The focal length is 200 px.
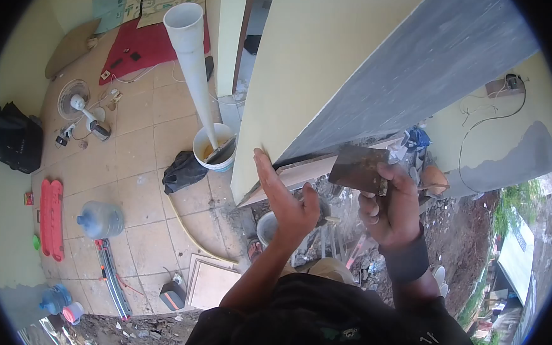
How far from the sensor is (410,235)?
0.201 metres

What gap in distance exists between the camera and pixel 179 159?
47.22 inches

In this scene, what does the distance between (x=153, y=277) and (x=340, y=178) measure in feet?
5.188

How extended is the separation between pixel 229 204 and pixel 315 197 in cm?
119.3

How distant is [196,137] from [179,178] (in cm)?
29.7

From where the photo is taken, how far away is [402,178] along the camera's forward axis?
20.6 centimetres

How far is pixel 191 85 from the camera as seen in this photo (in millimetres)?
244

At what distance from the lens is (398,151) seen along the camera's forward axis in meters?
1.814

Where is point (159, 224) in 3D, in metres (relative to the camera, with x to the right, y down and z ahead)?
(-0.865, 0.382, 1.227)

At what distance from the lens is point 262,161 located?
30.5cm

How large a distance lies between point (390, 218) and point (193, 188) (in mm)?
1377

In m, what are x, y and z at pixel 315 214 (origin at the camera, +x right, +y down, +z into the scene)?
(0.064, 0.068, 0.308)

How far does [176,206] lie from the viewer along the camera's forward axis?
4.301 feet

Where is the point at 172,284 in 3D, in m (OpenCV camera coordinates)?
(-0.725, 0.784, 1.063)

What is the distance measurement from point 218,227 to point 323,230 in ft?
2.826

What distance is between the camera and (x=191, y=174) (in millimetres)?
1274

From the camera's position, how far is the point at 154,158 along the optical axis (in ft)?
4.332
